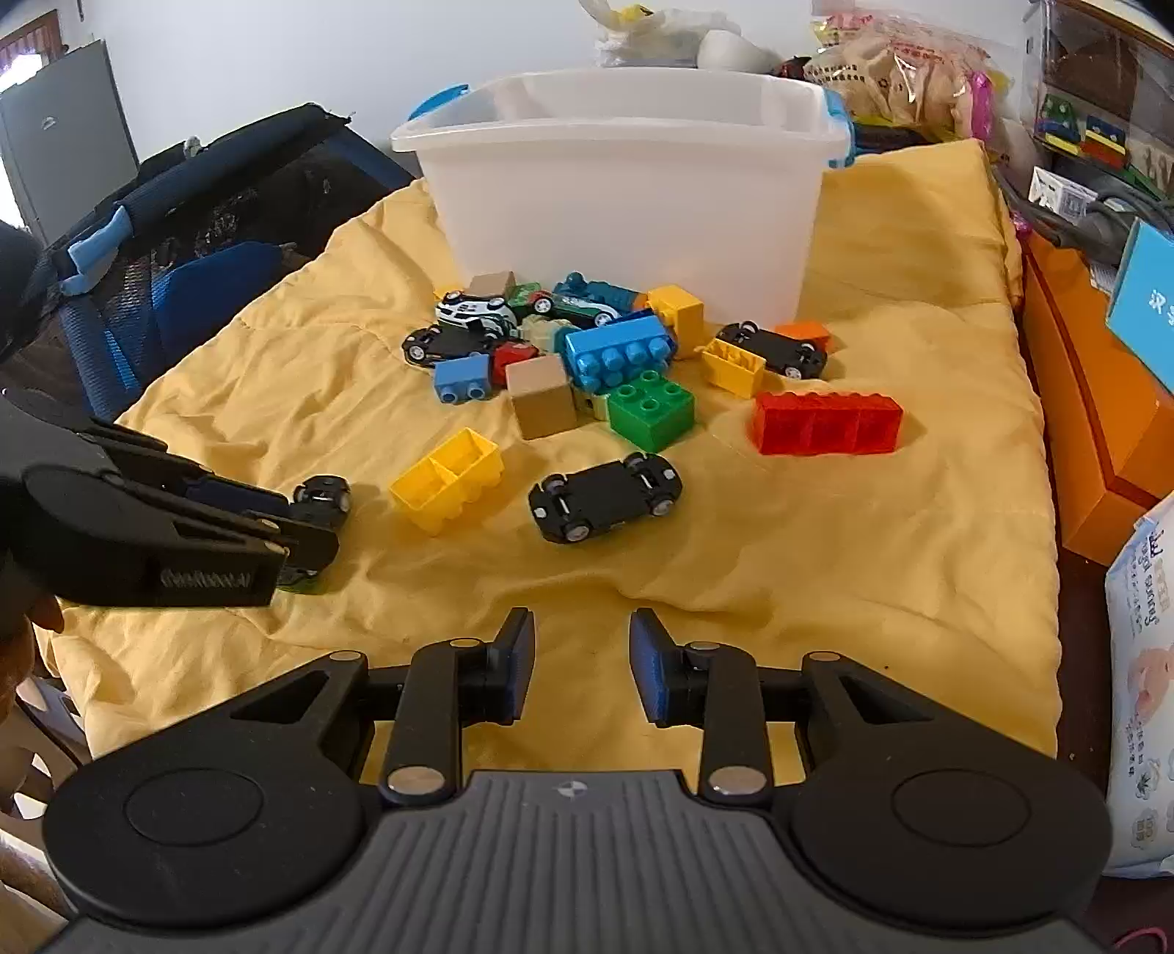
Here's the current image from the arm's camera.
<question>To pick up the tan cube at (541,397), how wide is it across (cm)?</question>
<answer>2.9</answer>
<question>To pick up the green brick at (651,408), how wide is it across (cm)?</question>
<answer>3.9</answer>
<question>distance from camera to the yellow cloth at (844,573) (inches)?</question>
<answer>8.0</answer>
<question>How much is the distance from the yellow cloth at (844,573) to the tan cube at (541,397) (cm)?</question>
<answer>16.0</answer>
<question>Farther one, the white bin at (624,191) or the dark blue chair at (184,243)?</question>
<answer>dark blue chair</answer>
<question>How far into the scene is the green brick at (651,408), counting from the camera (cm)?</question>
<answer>25.4</answer>
